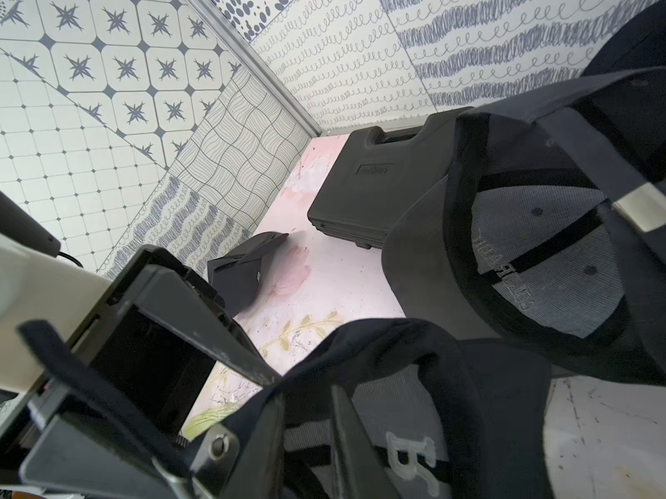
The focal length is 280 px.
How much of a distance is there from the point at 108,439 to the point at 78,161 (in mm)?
665

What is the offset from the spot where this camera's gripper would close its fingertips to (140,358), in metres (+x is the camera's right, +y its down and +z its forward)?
(-0.081, -0.001, 0.027)

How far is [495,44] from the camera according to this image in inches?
14.86

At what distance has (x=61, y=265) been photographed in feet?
0.326

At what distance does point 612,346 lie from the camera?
0.704 feet

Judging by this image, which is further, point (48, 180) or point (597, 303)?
point (48, 180)

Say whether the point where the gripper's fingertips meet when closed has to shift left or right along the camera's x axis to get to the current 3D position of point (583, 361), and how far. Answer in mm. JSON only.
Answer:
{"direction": "right", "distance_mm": 176}

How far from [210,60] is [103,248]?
0.481m

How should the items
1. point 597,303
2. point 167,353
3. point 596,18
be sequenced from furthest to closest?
point 596,18, point 597,303, point 167,353

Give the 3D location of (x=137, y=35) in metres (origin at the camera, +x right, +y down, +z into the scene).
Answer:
(-0.415, -0.422, 0.538)

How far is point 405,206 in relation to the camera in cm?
36.1

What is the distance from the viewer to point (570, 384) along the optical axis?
24.8 cm

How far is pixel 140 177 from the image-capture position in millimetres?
596

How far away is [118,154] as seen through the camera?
1.844 feet

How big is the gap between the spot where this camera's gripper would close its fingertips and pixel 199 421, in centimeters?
55.3

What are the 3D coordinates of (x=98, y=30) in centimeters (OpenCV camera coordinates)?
(-46.7, -40.8, 49.9)

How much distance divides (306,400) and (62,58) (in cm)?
74.8

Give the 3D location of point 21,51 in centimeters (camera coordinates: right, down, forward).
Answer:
(-56.8, -33.6, 44.1)

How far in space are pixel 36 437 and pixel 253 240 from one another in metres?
0.546

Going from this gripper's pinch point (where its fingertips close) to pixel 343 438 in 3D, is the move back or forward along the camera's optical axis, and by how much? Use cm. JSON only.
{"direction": "back", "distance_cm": 2.2}

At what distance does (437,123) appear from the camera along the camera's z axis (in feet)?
1.278

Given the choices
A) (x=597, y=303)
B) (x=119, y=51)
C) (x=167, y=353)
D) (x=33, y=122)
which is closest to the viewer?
(x=167, y=353)

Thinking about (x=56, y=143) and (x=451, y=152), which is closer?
(x=451, y=152)

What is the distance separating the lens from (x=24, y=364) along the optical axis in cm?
9.8

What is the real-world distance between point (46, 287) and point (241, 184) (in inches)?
27.09

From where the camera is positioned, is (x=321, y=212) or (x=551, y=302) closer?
(x=551, y=302)

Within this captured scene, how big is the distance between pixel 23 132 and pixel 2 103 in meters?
0.049
